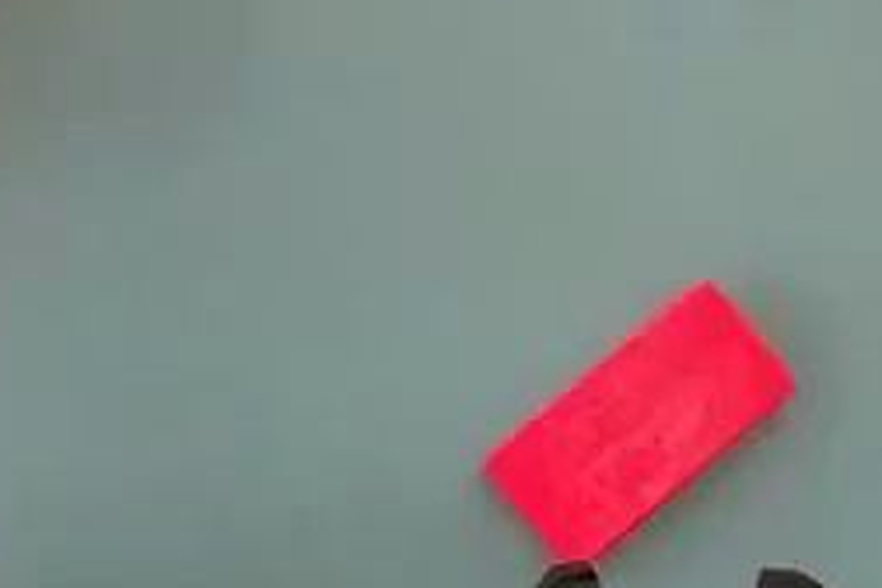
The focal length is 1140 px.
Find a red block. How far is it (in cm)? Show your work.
Pixel: (642, 421)
Edges: (525, 522), (756, 329)
Apparent size = √((756 − 525)² + (522 − 329)²) = 301 px
Physical size ≈ 6.1 cm
Distance from the camera = focal length × physical size ÷ apparent size = 1140 × 6.1 ÷ 301 = 23.1 cm
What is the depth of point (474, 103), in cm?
24.8
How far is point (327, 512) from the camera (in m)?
0.233
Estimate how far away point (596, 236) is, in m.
0.247
